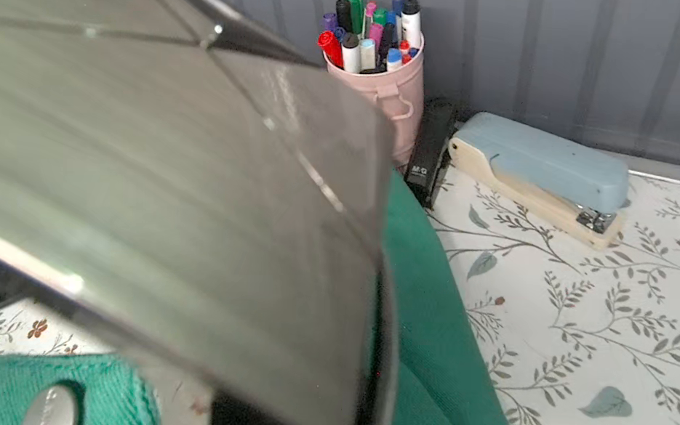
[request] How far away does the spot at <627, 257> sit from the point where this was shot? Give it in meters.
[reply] about 0.415 meters
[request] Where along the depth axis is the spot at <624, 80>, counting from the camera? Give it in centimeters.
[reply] about 44.3 centimeters
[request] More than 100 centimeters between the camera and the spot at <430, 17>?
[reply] no
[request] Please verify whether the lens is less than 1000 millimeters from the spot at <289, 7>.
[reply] yes
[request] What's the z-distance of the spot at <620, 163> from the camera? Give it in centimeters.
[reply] about 38.7 centimeters
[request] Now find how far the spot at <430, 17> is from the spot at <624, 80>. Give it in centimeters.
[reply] about 18.5 centimeters
